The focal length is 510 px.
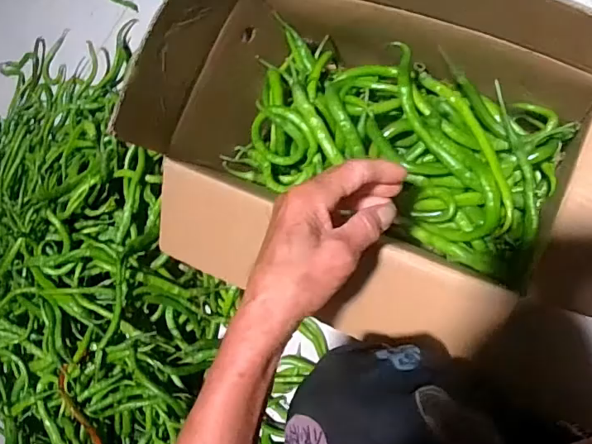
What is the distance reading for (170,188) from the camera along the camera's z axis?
0.483 metres

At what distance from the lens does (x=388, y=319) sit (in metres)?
0.414

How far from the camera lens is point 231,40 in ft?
1.610

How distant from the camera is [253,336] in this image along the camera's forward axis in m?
0.312

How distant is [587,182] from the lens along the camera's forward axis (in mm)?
336

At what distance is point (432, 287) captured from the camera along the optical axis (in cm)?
38.2

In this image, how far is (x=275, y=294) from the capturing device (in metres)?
0.314

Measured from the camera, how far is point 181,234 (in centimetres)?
49.3
